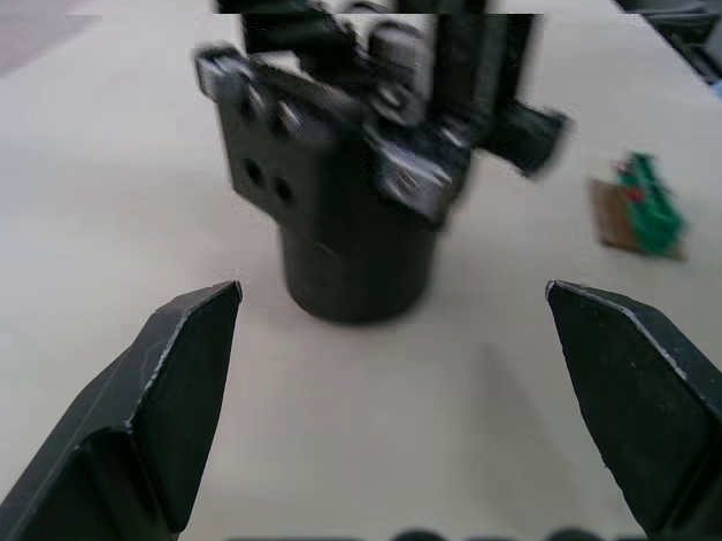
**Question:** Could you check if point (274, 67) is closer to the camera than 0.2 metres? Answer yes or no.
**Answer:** yes

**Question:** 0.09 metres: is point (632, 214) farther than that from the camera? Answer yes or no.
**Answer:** yes

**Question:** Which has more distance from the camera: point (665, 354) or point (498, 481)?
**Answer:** point (498, 481)

